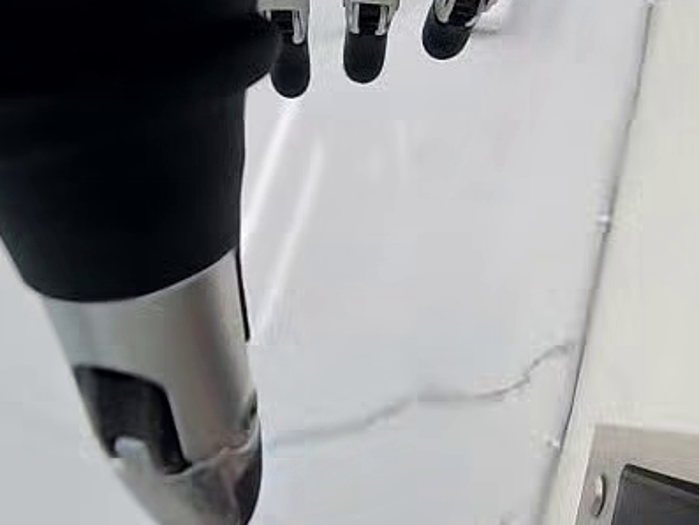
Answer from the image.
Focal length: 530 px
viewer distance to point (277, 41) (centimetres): 6.0
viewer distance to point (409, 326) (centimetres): 48.3
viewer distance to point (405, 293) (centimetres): 49.2
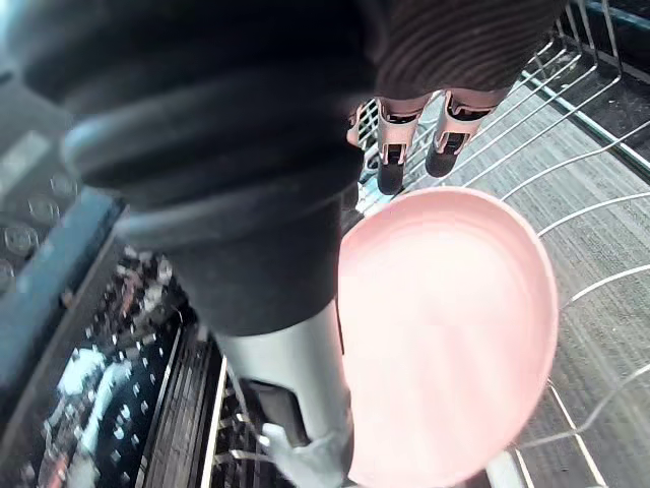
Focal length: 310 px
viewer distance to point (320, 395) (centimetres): 6.6
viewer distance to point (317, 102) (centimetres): 4.6
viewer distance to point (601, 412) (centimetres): 16.5
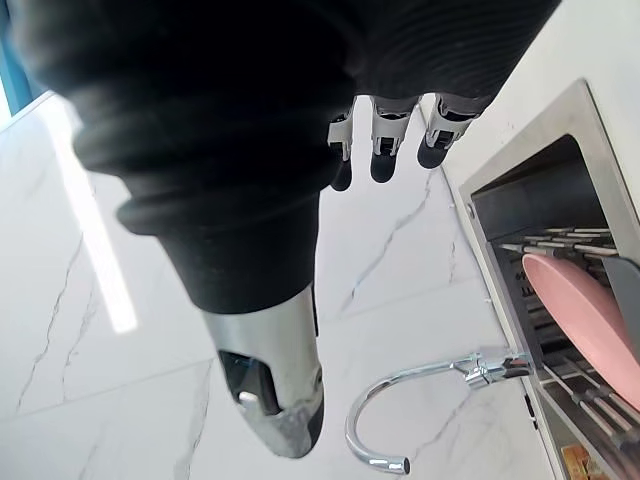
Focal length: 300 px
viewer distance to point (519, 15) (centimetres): 6.1
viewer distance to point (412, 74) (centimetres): 8.0
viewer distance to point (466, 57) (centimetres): 7.5
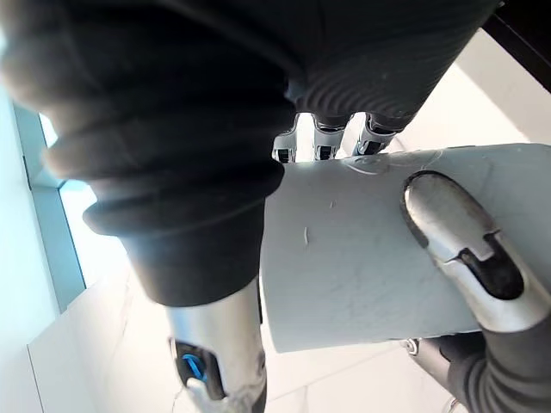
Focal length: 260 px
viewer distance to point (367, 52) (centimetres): 6.6
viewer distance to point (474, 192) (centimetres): 9.2
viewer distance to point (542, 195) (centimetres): 9.1
